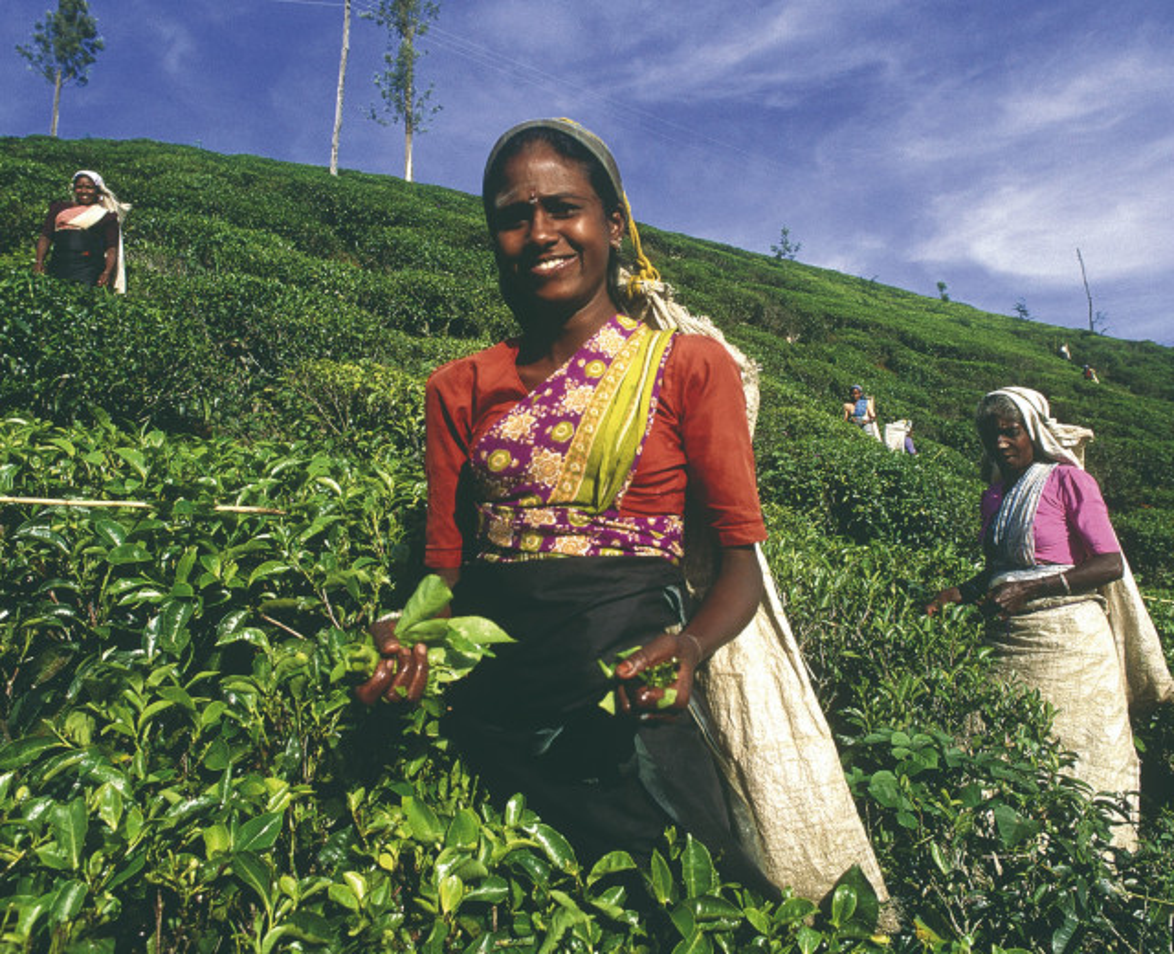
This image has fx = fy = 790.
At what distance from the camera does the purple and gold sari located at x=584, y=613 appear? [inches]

The camera is 42.1 inches from the purple and gold sari located at x=584, y=613.

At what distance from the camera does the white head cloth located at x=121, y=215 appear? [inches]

The camera is 184.7 inches from the white head cloth located at x=121, y=215.

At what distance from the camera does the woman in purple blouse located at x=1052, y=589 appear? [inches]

The camera is 82.5 inches from the woman in purple blouse located at x=1052, y=589.

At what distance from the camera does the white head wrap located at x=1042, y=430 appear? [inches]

The camera is 88.8 inches from the white head wrap located at x=1042, y=430.

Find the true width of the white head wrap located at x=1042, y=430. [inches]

roughly 13.3 inches

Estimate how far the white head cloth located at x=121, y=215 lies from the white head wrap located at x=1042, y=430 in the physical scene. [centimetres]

approx 495.8 centimetres

